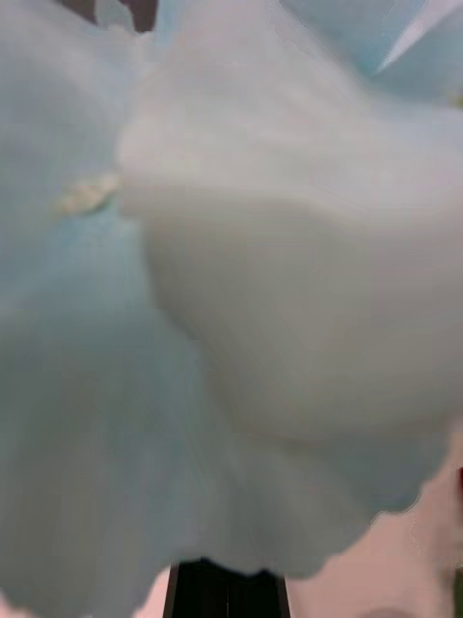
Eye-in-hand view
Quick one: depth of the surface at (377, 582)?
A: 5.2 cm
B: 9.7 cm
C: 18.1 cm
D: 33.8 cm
D
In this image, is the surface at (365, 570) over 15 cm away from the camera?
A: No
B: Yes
B
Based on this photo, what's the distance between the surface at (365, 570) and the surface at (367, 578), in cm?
0.7 cm.
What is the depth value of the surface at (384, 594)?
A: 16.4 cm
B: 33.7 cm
B
